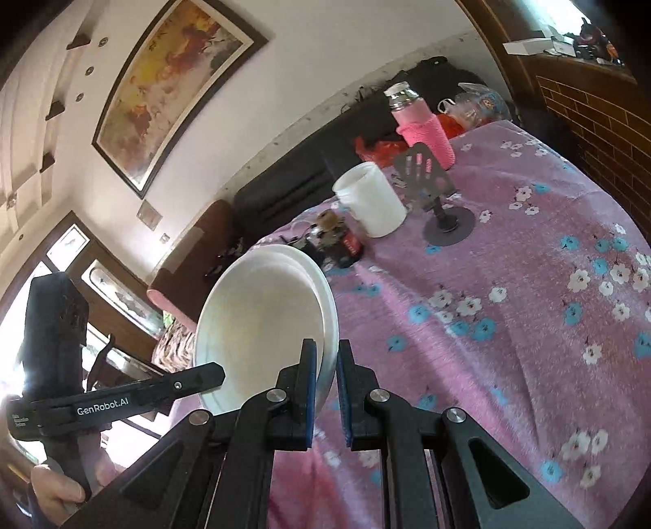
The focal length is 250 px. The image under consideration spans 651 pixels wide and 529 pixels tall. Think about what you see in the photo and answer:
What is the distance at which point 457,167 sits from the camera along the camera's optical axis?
388 millimetres

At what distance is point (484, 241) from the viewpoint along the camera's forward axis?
0.263m

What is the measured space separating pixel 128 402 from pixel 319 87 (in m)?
1.729

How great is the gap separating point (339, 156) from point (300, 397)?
1446mm

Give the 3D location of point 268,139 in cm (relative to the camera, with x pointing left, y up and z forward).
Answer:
(37.6, 100.0, 154.3)

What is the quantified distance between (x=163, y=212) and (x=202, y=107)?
1.211 m

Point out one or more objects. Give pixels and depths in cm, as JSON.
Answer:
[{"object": "white plate", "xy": [261, 322], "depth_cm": 19.1}, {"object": "grey phone stand", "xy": [447, 221], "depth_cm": 32.7}]

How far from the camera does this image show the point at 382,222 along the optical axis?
0.391 meters

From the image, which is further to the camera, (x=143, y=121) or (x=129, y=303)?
(x=129, y=303)

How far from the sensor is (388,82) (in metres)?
1.101

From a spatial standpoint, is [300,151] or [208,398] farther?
[300,151]

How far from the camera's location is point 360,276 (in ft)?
1.257

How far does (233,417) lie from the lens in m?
0.071

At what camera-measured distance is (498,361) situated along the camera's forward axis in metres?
0.175

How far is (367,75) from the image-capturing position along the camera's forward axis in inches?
44.34

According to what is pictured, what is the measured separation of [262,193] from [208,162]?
0.612 metres

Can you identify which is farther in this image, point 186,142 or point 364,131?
point 186,142

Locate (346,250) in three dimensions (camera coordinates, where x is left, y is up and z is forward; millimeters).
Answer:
(-40, 49, 401)
